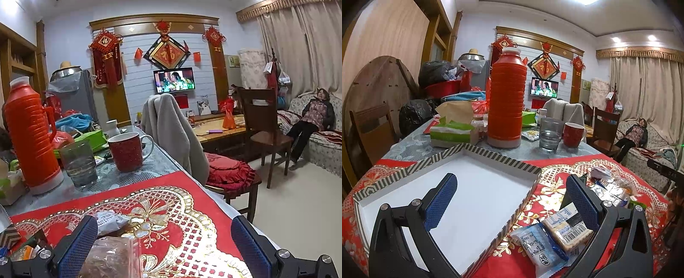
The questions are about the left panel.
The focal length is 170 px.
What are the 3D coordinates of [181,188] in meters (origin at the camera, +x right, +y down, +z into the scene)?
(0.021, 0.096, 0.327)

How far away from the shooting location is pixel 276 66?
107.69 inches

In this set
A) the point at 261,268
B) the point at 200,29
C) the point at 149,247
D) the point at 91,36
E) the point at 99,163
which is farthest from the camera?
the point at 200,29

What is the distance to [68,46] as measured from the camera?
7.725 ft

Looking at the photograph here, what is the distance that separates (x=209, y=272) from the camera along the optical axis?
0.144 meters

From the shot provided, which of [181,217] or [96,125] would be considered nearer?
[181,217]

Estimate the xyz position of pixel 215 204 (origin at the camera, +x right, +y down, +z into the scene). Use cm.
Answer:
(7.4, 10.5, 26.2)

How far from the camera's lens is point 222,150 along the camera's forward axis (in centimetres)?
184.7

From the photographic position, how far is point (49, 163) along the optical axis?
1.343 ft

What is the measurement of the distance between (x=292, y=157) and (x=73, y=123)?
2446 mm

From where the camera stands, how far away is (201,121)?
266.3 centimetres

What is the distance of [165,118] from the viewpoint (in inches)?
26.63

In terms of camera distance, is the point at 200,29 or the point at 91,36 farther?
the point at 200,29

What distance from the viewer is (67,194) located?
1.221ft

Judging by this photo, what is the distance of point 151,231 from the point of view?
0.222 m

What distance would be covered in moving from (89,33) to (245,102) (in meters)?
2.787

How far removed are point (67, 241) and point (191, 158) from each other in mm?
686

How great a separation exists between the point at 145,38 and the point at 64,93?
1789mm

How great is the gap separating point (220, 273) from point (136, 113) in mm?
3022

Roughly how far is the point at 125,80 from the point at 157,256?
301.1 centimetres

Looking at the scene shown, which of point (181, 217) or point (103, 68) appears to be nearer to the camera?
point (181, 217)

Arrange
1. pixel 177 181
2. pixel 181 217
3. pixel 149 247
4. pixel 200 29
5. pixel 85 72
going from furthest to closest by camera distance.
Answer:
pixel 200 29
pixel 85 72
pixel 177 181
pixel 181 217
pixel 149 247

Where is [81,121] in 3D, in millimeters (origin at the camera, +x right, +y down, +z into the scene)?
(-744, -171, 1317)
